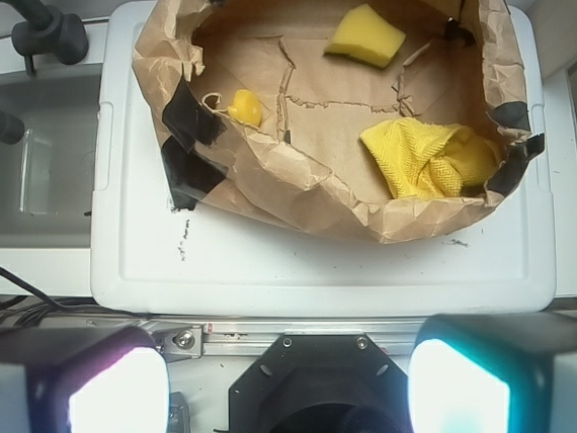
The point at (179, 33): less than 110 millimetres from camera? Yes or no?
no

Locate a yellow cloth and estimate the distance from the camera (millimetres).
(427, 158), 269 millimetres

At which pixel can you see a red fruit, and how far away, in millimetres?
red fruit not found

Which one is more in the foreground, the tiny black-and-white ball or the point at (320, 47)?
not found

